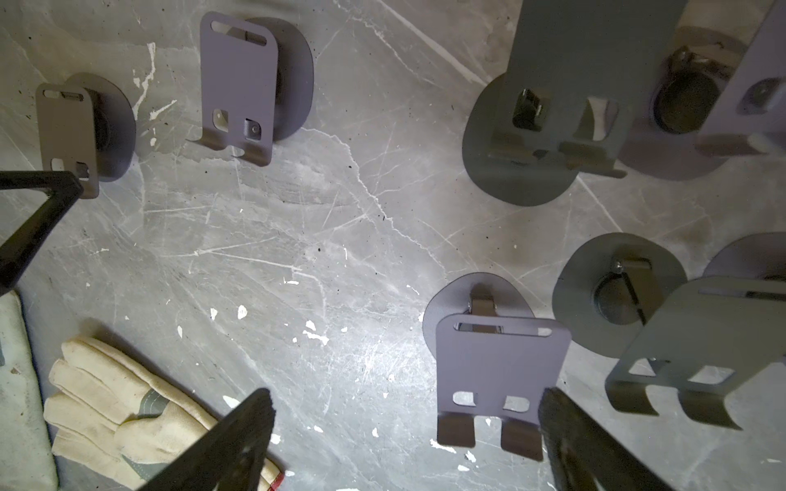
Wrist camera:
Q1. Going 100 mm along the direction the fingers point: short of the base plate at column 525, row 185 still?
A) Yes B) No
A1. A

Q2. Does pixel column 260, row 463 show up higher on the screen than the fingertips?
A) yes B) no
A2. B

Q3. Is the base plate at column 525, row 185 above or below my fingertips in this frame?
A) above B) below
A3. A

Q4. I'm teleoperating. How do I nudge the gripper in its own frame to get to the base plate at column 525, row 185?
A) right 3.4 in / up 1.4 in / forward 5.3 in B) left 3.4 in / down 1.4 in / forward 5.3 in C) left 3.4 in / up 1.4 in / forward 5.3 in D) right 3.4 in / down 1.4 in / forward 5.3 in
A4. A

